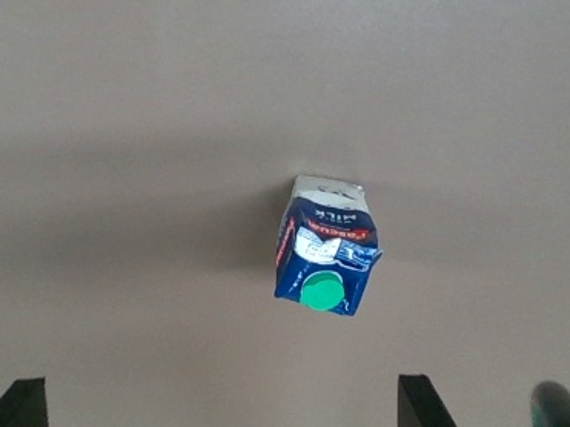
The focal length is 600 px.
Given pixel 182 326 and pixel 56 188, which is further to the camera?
pixel 182 326

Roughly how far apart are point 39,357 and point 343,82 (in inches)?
18.49

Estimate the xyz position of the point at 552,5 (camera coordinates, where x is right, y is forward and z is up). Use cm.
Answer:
(27.1, 59.7, 21.2)

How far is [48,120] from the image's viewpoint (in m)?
0.621

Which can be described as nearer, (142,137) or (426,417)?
(426,417)

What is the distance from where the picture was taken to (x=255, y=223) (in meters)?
0.655

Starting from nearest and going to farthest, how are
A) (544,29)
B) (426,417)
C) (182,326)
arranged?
1. (426,417)
2. (544,29)
3. (182,326)

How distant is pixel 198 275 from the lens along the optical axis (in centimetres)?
67.1

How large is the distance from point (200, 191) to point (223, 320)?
0.153 metres

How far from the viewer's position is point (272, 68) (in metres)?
0.610

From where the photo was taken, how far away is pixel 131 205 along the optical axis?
647 millimetres

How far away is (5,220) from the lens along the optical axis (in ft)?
2.132

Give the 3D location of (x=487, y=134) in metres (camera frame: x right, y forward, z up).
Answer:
(0.214, 0.632, 0.085)

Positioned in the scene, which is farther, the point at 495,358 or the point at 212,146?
the point at 495,358

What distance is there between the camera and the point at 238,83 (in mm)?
614

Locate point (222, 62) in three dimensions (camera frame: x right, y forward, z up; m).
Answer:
(-0.066, 0.608, 0.158)

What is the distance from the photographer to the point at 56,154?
631 millimetres

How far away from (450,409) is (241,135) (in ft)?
1.322

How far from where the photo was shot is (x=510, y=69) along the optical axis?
0.614 m

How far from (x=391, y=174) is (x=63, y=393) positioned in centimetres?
45.9

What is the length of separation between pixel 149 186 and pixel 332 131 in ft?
0.676

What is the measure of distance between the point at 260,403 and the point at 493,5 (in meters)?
0.510

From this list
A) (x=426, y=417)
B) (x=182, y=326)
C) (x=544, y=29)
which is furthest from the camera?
(x=182, y=326)
